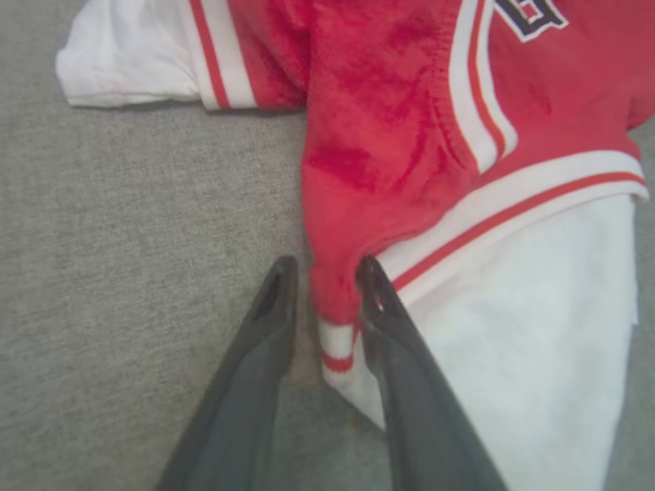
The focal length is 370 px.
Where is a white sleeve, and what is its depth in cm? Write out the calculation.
Position in the image: (125, 61)
Endpoints: (69, 35), (183, 26)
Span in pixels = √((183 - 69)² + (35 - 26)²) = 114 px
Actual span ≈ 3.7 cm
Depth = focal length × actual span / span in pixels = 370 × 3.7 / 114 = 12.0 cm
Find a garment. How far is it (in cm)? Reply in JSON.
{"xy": [474, 68], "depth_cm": 11.1}
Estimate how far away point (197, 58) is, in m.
0.117
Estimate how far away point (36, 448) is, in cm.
8.2
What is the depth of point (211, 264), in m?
0.107
